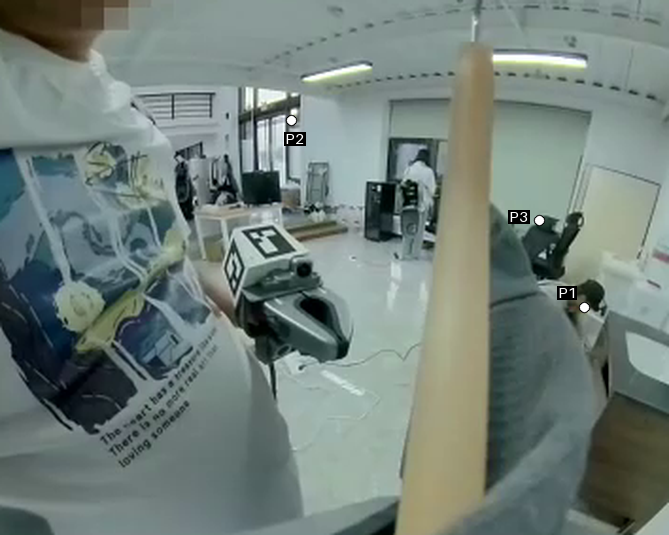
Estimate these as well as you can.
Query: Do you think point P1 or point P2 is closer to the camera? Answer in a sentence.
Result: Point P1 and point P2 differ in depth, and the closer of them is point P1.
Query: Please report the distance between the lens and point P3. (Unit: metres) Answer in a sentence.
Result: Point P3 has a depth from the camera of 2.7 meters.
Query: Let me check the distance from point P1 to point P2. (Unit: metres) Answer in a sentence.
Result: distance from point P1 to point P2 is roughly 7.1 meters
